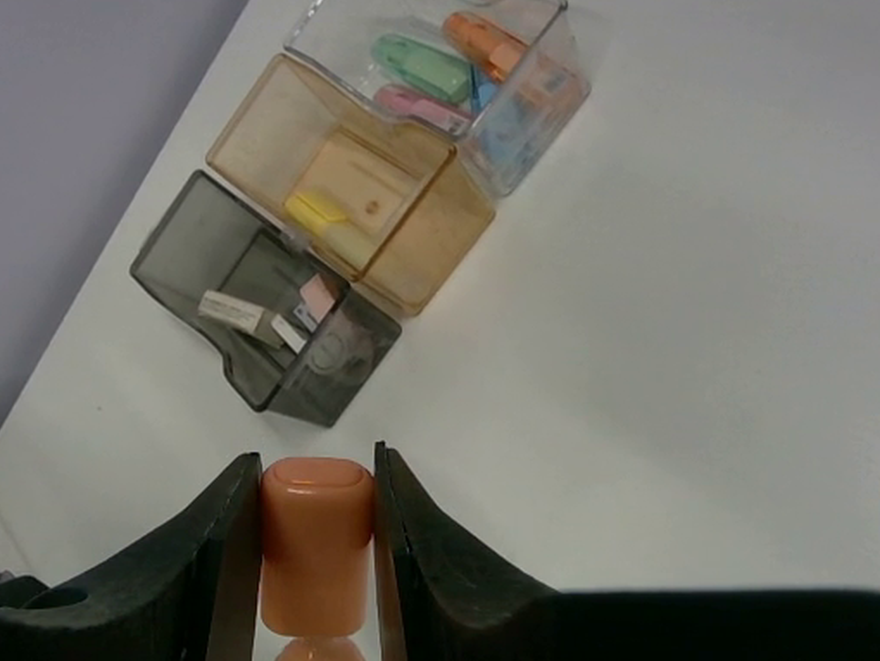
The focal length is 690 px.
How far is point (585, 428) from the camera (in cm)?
31.3
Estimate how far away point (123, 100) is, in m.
0.552
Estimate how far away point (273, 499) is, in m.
0.134
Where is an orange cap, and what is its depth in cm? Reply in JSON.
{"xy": [318, 499], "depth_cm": 13.3}
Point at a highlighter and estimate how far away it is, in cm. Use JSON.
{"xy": [437, 73], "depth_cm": 40.1}
